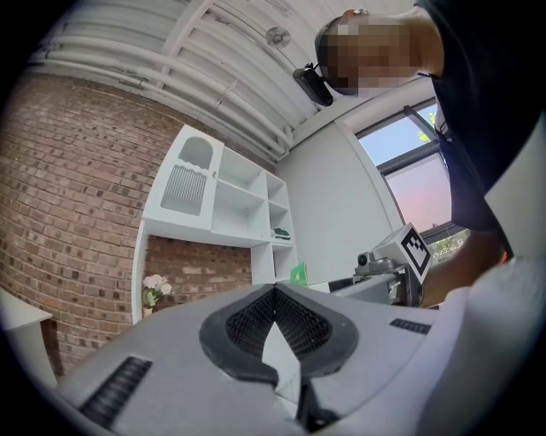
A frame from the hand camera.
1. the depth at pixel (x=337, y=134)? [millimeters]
1495mm, roughly.
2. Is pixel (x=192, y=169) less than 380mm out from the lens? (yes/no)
No.
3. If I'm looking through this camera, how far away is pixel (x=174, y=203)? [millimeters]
It's roughly 509mm from the lens.
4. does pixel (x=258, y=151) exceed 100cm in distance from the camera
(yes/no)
Yes.
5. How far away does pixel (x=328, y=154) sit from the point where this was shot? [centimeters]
The depth is 151.6cm.
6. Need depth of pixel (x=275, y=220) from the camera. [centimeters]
It's 132.5cm away.
